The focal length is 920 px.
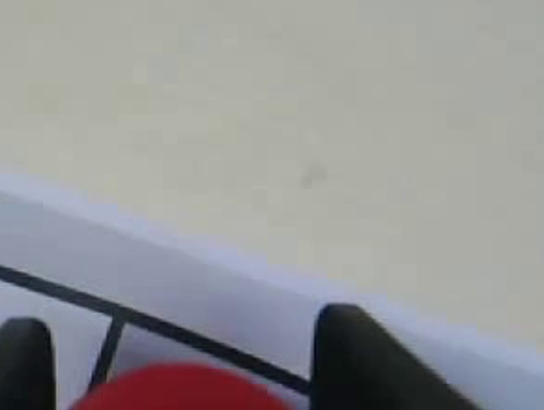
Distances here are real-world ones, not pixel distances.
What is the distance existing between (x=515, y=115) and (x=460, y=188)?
15mm

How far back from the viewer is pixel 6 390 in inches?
3.67

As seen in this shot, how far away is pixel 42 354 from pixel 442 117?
81 millimetres

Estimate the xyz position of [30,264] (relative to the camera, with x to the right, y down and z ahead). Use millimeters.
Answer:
(-41, 10, 155)

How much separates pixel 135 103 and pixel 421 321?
0.060m

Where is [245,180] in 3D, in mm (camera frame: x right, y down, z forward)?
(-4, -4, 156)

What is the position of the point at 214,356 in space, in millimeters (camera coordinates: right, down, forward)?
(-9, 25, 151)

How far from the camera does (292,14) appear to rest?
16.1 cm

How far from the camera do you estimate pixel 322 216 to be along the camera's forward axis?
0.508 feet

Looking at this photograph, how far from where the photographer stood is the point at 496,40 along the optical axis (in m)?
0.160

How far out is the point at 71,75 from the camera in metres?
0.160

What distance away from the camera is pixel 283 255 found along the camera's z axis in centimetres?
15.4

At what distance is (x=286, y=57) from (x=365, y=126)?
18mm

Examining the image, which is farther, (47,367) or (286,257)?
(286,257)

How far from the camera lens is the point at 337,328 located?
4.41 inches

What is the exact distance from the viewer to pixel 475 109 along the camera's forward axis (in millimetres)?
158

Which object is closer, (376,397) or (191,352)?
(376,397)

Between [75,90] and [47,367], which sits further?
[75,90]

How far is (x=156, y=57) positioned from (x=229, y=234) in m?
0.034

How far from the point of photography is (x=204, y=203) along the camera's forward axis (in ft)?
0.511

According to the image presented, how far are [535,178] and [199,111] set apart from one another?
2.19 inches
